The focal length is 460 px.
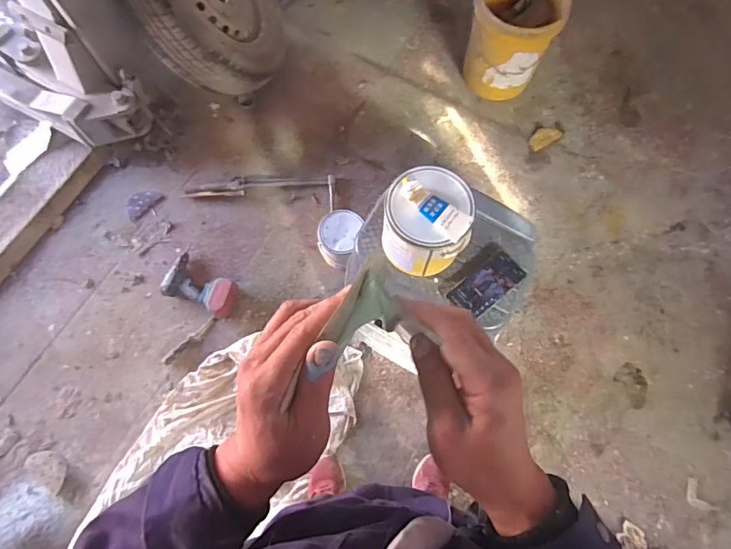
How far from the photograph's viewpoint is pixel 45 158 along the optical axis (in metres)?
1.71

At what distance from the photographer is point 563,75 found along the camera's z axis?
5.860 ft

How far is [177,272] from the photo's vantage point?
5.202ft

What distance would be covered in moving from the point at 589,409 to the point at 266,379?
4.708ft

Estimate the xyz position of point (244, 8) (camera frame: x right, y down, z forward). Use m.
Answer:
(-0.456, -1.002, 1.744)

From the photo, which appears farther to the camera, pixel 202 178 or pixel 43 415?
pixel 202 178

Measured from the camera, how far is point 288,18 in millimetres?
1881

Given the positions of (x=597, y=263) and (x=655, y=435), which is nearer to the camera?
(x=655, y=435)

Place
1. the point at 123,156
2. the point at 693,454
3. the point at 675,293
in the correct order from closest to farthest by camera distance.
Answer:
the point at 693,454
the point at 675,293
the point at 123,156

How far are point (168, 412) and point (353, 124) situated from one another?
1215 millimetres

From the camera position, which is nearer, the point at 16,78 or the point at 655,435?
the point at 655,435

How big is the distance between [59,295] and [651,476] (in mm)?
2018

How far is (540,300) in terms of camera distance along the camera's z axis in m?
1.57

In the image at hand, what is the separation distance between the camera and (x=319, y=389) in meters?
0.33

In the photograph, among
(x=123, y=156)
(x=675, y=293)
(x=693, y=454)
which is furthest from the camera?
(x=123, y=156)

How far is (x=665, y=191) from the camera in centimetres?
169.9

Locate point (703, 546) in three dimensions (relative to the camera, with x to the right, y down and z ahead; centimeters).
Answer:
(98.0, 78.8, 134.1)

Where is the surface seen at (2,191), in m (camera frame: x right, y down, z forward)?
(-1.330, -0.303, 1.694)

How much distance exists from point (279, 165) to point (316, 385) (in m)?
1.53

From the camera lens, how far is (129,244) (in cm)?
164.5

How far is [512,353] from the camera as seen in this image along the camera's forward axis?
1.47 meters

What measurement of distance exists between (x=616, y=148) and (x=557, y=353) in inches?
33.69

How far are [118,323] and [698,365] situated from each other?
6.400 ft
